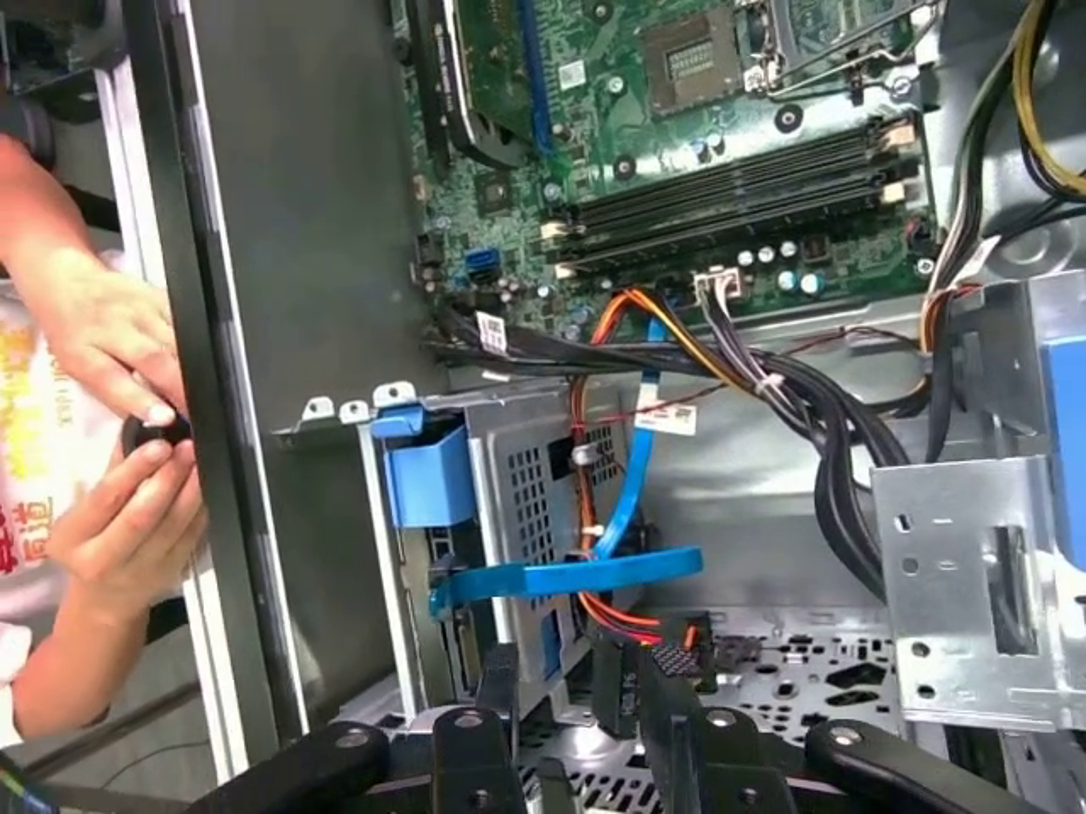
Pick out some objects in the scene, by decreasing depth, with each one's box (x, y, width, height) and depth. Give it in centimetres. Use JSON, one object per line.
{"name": "green expansion card", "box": [397, 0, 535, 339], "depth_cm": 33.1}
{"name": "metal hard drive cage", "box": [339, 380, 287, 339], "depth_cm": 24.5}
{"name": "silver metal bracket", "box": [273, 397, 97, 54], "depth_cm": 24.4}
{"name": "black cable bundle", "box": [428, 302, 498, 297], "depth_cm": 23.9}
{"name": "silver metal bracket", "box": [373, 382, 46, 28], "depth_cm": 21.8}
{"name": "silver metal bracket", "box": [872, 456, 214, 275], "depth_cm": 14.7}
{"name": "metal hard drive cage", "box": [872, 270, 214, 461], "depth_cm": 14.6}

